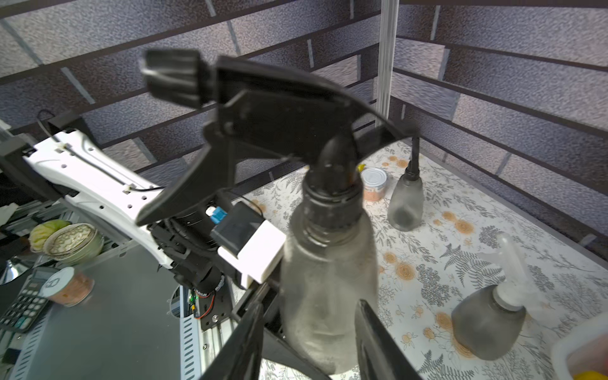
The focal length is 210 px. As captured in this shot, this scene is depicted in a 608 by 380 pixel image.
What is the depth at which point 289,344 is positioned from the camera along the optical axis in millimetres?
167

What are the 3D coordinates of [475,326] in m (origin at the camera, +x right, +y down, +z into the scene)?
(0.265, 0.199, 0.334)

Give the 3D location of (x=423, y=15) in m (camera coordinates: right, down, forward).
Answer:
(0.325, -0.458, 0.591)

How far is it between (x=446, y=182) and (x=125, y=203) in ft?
2.451

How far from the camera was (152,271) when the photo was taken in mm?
598

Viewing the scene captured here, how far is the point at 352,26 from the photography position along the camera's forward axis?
0.649 metres

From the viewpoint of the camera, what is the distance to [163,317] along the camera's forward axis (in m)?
0.505

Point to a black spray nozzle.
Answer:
(279,115)

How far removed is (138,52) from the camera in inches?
18.59

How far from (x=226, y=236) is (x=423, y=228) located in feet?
1.778

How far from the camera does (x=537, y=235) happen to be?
489 mm

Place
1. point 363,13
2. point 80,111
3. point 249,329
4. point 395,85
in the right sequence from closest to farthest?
point 249,329, point 80,111, point 363,13, point 395,85

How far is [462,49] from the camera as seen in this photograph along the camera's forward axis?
1.774 ft

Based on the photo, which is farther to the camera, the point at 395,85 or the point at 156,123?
the point at 395,85

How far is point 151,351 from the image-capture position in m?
0.460

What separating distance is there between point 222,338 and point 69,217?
81.7 centimetres

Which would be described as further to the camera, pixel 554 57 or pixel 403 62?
pixel 403 62

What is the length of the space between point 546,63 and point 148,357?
994 millimetres

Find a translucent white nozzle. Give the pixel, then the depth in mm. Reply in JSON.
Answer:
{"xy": [509, 263], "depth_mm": 275}
